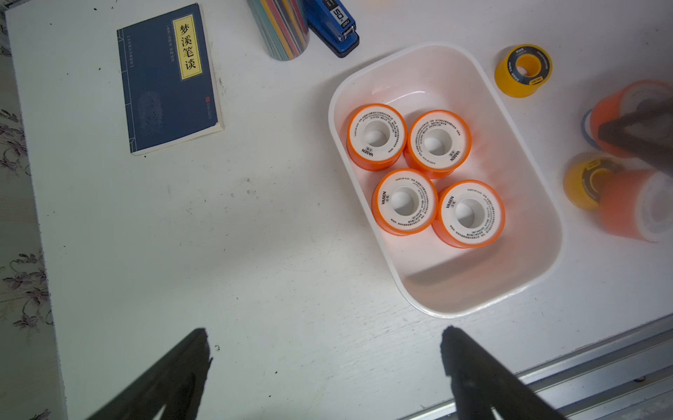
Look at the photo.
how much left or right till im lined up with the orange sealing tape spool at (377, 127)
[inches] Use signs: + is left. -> -2.1
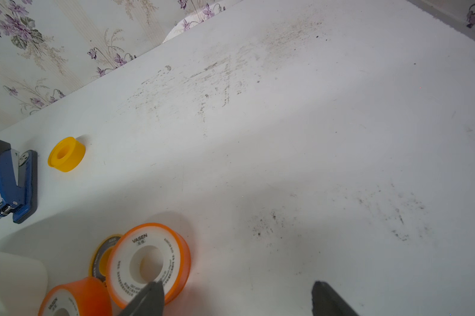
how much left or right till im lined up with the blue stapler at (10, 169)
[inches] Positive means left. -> 14.5
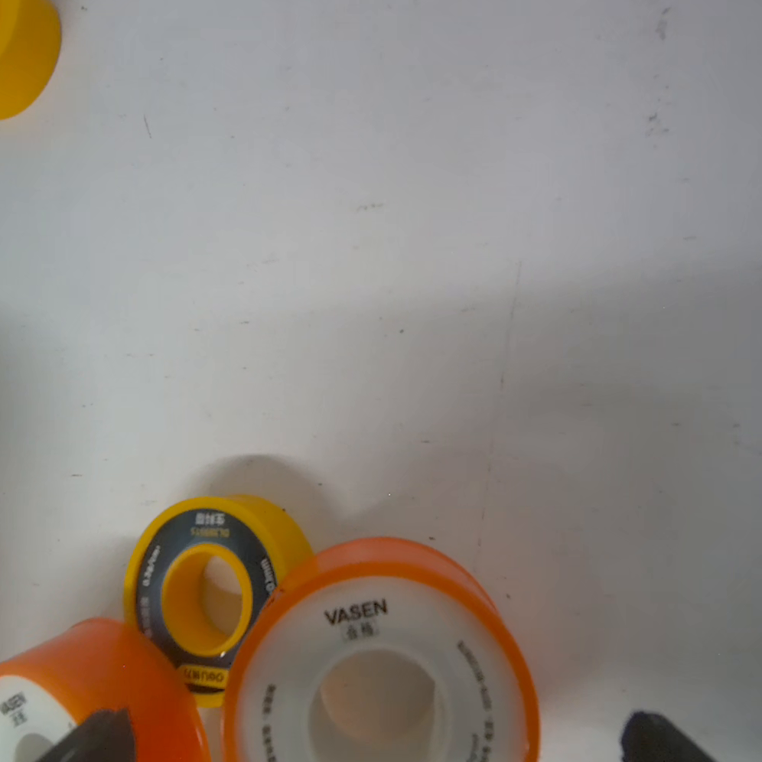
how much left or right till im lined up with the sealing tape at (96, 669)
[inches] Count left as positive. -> 2.8
